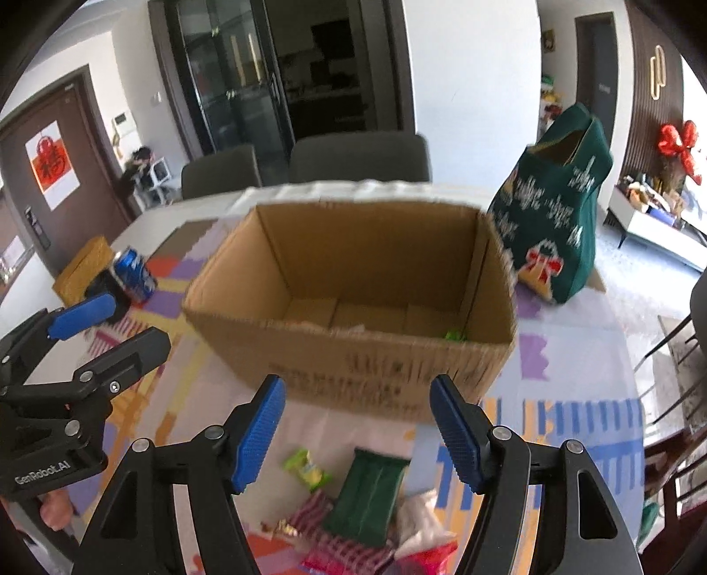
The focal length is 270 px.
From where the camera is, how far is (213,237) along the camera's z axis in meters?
0.543

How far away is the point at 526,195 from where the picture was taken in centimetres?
24.8

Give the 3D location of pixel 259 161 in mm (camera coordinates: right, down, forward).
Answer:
(-650, -951, 1544)

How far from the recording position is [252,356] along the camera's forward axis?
0.198 metres

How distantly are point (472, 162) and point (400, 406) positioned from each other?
4.320ft

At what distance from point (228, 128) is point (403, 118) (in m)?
1.170

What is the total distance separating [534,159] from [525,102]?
3.573 feet

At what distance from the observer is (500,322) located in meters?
0.155

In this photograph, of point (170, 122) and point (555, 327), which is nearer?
point (555, 327)

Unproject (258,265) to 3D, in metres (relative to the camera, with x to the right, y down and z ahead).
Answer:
(-0.108, -0.043, 0.280)

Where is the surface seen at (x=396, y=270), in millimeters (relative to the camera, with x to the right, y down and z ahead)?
(41, -37, 287)

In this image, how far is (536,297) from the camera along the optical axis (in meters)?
0.318

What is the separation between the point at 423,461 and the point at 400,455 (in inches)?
0.91

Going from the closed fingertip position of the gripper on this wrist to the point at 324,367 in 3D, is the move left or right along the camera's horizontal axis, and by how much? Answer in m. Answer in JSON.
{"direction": "left", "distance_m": 0.023}

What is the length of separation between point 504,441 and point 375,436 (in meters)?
0.196

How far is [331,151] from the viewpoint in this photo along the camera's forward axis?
2.005 feet

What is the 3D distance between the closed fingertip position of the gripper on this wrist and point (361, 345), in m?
0.020

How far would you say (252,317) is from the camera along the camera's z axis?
276 millimetres

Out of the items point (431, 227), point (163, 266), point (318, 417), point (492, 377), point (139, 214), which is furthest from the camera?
point (139, 214)

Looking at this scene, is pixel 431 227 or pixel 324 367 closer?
pixel 324 367

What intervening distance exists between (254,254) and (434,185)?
463 mm

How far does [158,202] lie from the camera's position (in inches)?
62.79

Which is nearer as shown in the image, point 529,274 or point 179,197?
point 529,274

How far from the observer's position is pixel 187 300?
0.181 meters

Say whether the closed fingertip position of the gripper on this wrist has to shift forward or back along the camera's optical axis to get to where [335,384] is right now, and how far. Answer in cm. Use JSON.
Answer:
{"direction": "forward", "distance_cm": 6.7}

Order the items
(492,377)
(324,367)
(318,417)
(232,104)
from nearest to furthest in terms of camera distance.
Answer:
(492,377), (324,367), (318,417), (232,104)

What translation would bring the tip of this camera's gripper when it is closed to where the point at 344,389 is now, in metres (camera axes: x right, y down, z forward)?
(-0.011, 0.028, 0.072)
